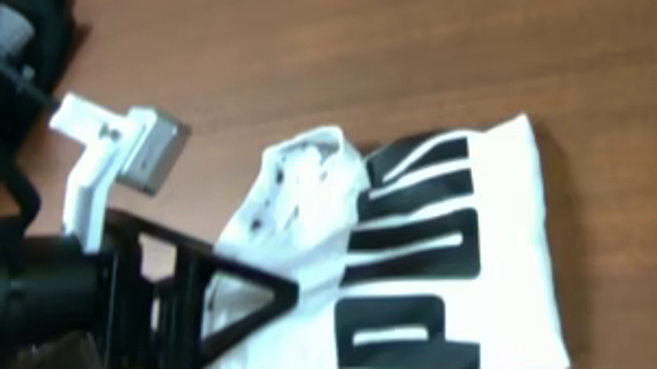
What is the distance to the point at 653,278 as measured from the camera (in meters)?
0.413

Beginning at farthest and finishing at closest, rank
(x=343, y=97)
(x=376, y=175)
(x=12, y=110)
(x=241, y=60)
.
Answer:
1. (x=12, y=110)
2. (x=241, y=60)
3. (x=343, y=97)
4. (x=376, y=175)

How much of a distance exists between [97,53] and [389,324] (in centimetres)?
46.1

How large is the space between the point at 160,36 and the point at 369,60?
0.234 m

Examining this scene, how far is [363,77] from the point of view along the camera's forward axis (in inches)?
22.69

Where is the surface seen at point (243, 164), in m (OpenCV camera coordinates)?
(-0.066, -0.017, 0.596)

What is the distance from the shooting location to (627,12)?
48.8 cm

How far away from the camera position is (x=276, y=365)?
1.493 ft

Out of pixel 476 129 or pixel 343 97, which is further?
pixel 343 97

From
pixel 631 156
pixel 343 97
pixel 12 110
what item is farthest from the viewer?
pixel 12 110

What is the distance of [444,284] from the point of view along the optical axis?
416 millimetres

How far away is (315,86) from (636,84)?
260mm

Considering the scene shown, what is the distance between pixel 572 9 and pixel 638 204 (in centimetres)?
16.7

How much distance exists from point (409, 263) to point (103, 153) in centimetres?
18.0

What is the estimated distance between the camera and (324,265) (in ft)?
1.511

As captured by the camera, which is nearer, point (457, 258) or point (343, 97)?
point (457, 258)

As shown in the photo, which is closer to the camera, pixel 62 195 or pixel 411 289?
pixel 411 289

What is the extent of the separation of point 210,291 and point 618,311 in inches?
9.35

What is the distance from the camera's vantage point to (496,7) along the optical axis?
54.3 cm

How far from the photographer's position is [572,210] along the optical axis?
0.452 m

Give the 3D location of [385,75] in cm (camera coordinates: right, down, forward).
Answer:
(4.7, -8.8, 56.7)

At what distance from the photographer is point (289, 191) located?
20.49 inches

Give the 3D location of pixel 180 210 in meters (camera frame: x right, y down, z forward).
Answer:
(-0.115, 0.019, 0.605)
